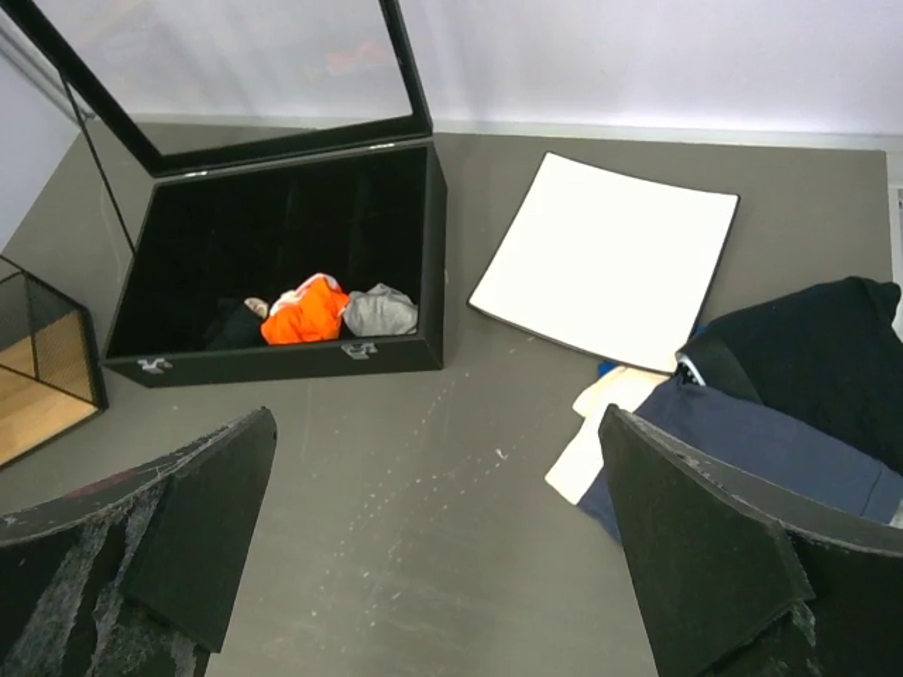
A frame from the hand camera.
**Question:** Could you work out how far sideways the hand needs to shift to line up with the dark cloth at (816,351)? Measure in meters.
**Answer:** Right: 0.296 m.

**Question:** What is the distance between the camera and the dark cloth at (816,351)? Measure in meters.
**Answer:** 0.437 m.

